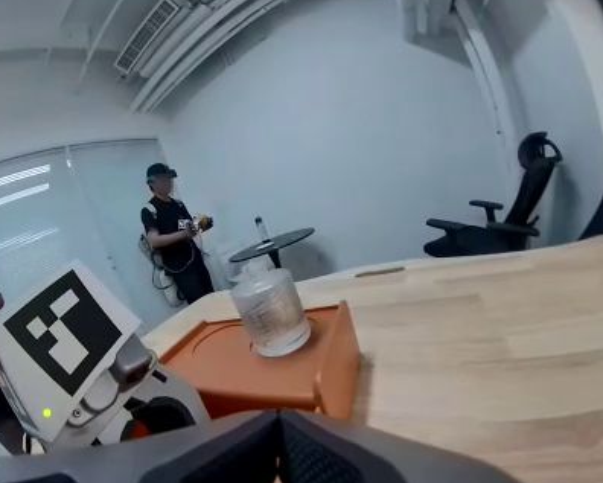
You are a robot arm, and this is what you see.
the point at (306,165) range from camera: 2.18 m
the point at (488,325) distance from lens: 0.25 m
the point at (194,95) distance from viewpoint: 2.41 m
